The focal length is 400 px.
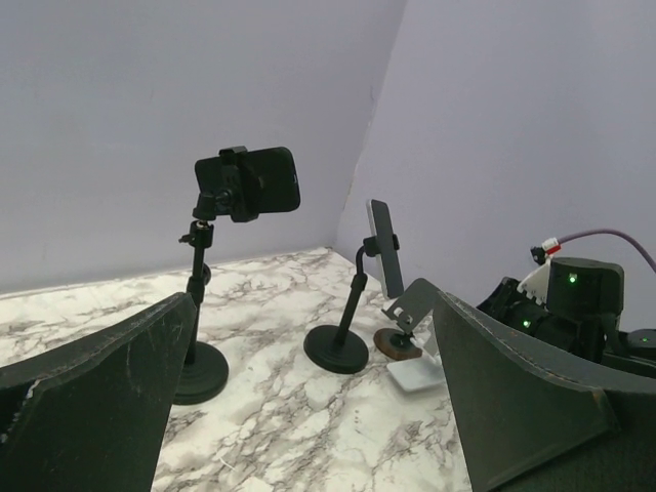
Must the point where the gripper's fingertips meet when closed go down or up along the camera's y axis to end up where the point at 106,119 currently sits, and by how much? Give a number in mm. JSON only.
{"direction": "up", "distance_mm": 211}

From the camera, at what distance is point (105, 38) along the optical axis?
535 mm

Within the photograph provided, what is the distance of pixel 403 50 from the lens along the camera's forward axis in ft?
2.98

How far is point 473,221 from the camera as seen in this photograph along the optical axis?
2.777 ft

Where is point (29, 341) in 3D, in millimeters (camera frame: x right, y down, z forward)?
(-400, 120, 525)

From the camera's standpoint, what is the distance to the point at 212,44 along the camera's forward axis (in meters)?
0.64

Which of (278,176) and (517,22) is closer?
(278,176)

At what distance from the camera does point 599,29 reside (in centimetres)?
65.7

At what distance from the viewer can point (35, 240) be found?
23.32 inches

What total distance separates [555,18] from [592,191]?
31.0cm

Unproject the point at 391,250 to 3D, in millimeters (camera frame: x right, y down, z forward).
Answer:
(88, -1, 593)

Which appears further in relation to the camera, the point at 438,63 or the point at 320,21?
the point at 438,63

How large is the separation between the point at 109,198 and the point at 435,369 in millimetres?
615

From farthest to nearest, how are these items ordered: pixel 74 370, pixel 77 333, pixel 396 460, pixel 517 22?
pixel 517 22, pixel 77 333, pixel 396 460, pixel 74 370

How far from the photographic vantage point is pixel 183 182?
0.72 meters

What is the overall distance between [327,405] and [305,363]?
88mm

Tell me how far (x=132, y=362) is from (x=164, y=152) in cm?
63.6

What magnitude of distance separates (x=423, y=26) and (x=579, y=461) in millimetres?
973

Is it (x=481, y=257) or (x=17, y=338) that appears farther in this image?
(x=481, y=257)

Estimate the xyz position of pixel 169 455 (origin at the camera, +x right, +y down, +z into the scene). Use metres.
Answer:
(-0.178, 0.225, 0.437)

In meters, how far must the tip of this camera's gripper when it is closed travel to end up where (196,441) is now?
0.40

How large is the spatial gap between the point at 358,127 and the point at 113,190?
56.9 cm

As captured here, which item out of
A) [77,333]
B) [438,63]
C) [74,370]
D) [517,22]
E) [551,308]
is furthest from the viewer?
[438,63]

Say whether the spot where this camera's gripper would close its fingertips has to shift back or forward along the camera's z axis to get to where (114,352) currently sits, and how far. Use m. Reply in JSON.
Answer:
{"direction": "back", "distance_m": 0.055}

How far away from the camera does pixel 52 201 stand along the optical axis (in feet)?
1.92

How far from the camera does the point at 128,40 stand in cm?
55.4

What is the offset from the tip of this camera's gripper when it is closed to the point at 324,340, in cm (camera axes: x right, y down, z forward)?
(-0.5, 13.3, 53.3)
